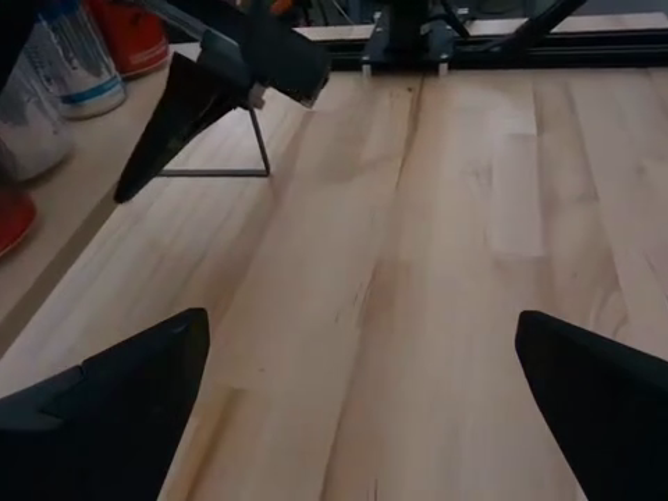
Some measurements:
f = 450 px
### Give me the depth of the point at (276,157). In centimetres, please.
Somewhere near 52.4 centimetres.

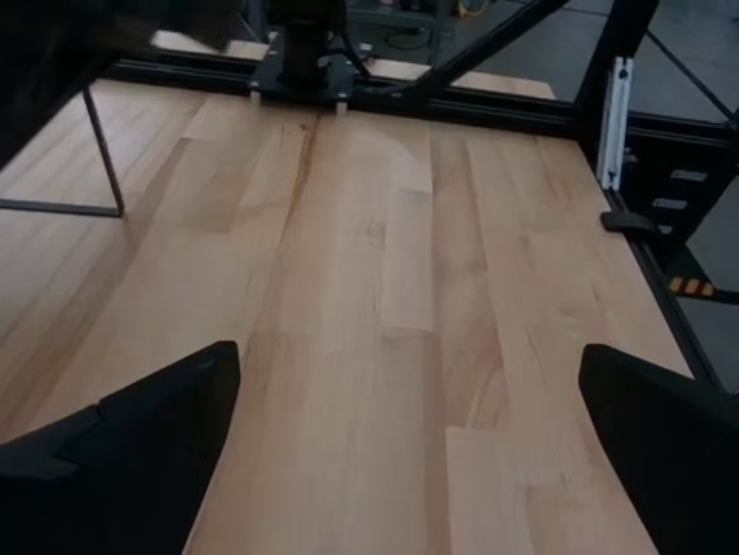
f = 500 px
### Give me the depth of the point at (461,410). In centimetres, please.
Somewhere near 33.5 centimetres.

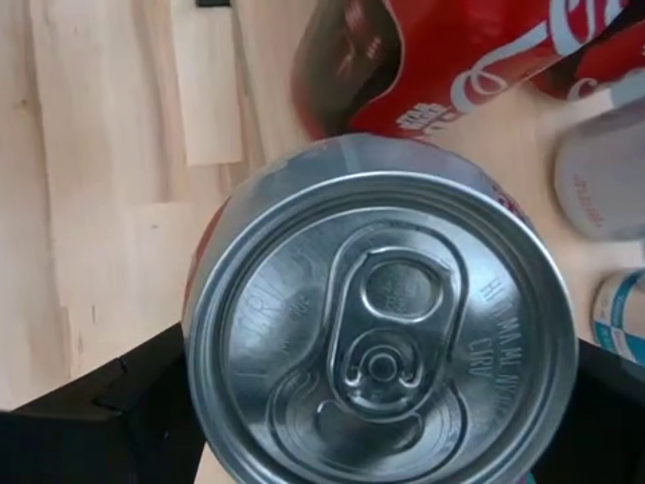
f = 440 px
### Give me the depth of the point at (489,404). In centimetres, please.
Somewhere near 7.2 centimetres.

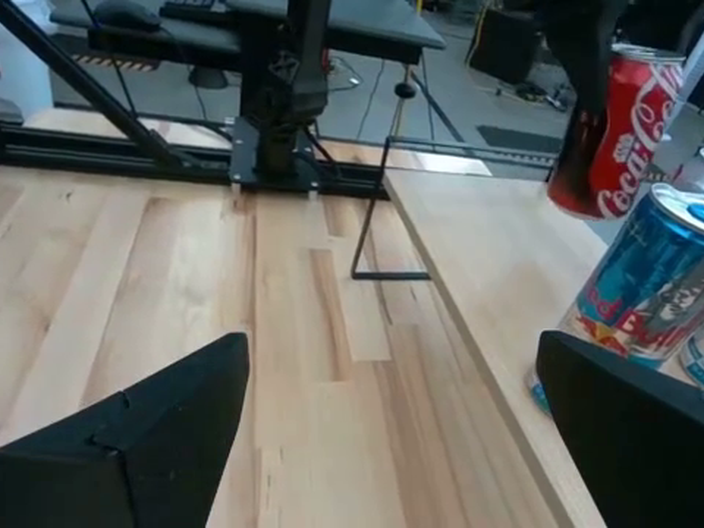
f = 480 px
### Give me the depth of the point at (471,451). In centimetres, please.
Somewhere near 41.6 centimetres.

